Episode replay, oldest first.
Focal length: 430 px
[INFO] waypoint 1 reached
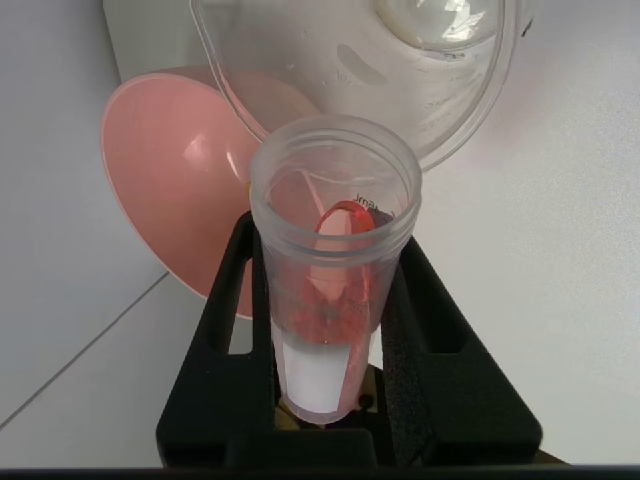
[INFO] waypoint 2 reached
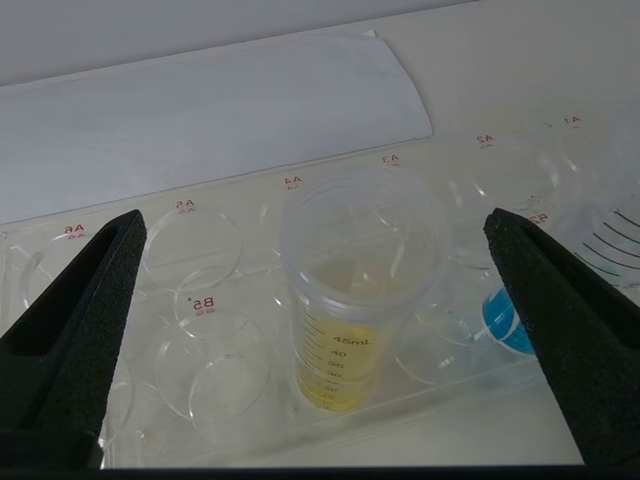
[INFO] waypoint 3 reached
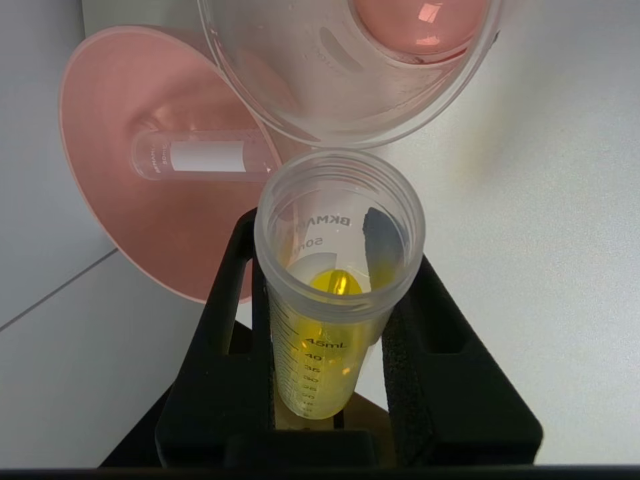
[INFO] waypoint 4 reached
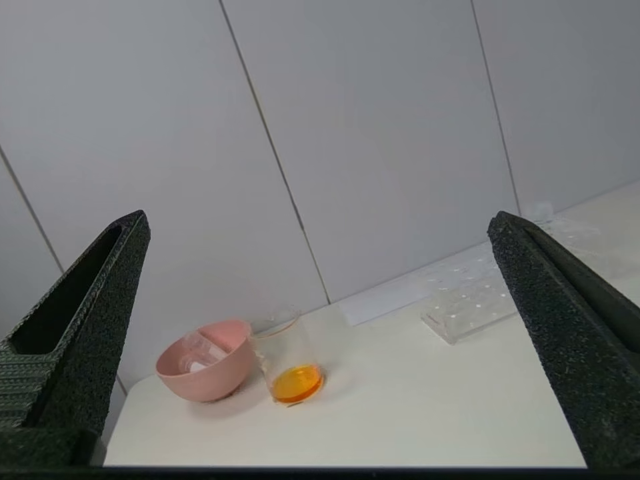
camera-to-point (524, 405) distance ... 436 mm.
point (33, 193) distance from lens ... 643 mm.
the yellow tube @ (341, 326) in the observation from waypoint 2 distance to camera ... 84 mm.
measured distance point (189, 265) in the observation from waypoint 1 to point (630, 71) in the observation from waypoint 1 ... 243 mm.
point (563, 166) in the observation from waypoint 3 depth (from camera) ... 204 mm.
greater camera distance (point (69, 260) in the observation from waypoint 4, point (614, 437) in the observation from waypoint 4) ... Point (69, 260) in the observation from waypoint 4.
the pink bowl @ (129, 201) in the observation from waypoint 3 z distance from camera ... 266 mm.
